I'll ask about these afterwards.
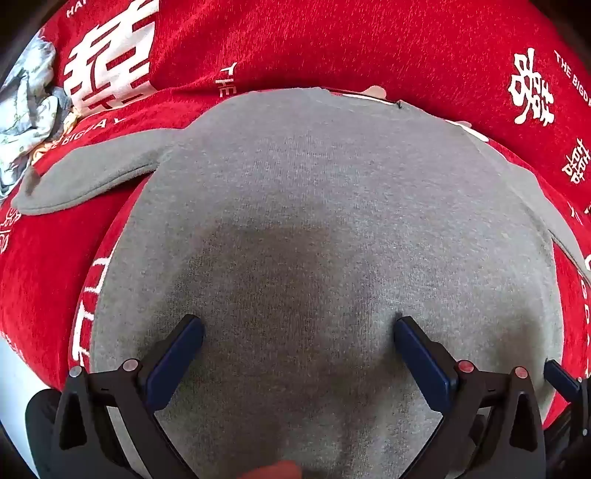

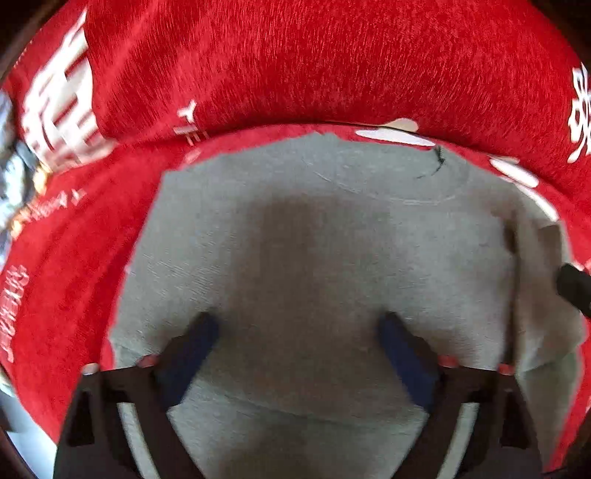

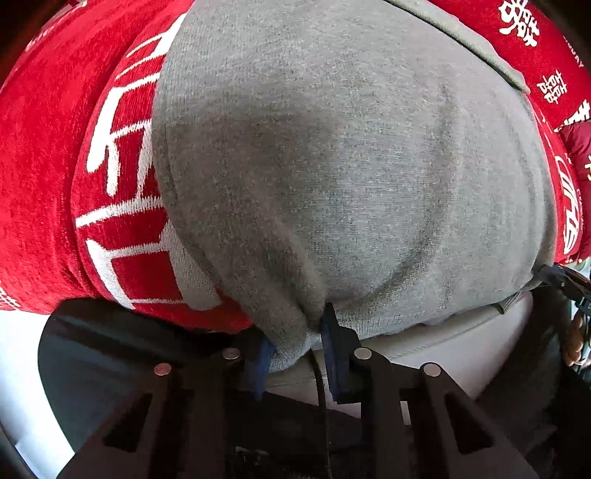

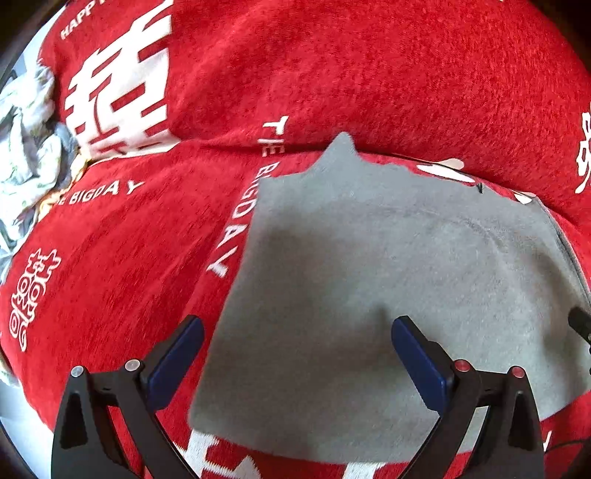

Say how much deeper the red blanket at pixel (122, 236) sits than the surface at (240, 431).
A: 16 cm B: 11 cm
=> B
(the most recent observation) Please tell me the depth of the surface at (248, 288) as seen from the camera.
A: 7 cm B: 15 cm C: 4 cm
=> B
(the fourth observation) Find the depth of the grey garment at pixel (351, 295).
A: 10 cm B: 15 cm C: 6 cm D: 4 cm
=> B
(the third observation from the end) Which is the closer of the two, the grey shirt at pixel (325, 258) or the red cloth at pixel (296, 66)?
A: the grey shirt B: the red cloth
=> A
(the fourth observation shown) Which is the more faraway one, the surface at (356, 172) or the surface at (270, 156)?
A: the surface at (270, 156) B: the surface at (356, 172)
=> A
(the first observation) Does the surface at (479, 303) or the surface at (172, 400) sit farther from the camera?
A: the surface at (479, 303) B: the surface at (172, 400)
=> A
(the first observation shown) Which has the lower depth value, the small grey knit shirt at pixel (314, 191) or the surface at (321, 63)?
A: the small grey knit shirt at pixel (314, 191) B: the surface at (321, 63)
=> A
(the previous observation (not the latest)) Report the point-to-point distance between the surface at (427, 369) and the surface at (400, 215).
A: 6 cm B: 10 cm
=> A
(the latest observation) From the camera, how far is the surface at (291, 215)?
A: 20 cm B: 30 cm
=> A
